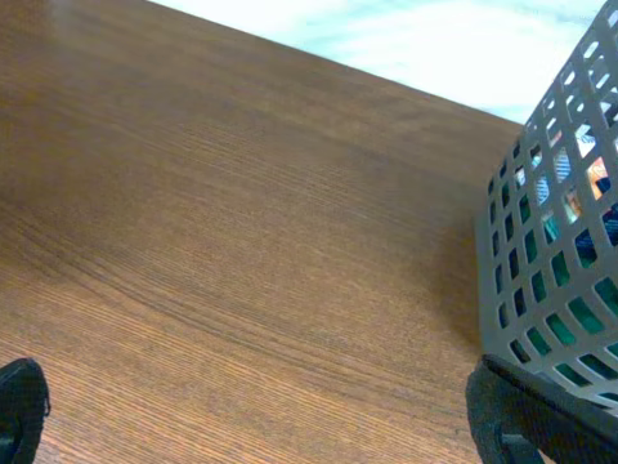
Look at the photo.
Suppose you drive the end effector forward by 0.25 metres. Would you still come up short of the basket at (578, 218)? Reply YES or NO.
NO
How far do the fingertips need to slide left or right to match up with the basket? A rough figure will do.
right: 0.19 metres
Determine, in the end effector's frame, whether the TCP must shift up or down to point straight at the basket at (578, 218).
down
